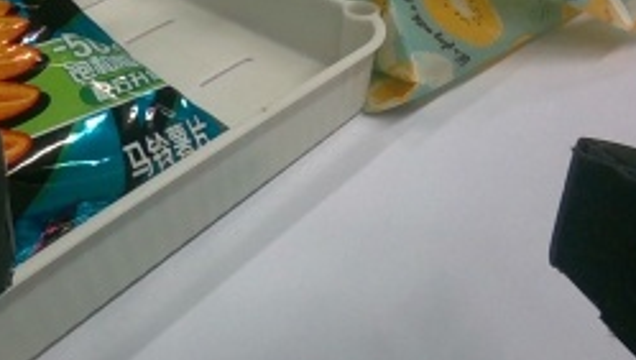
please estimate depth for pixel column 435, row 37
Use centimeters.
Somewhere near 25.4 centimeters.

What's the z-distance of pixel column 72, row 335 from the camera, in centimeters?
The depth is 17.5 centimeters.

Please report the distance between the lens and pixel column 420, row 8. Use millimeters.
251 millimeters, roughly.

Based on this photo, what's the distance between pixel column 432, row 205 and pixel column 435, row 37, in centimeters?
approx 8.0 centimeters

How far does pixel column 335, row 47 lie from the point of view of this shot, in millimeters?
Close to 268 millimeters.

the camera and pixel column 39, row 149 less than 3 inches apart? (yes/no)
No.

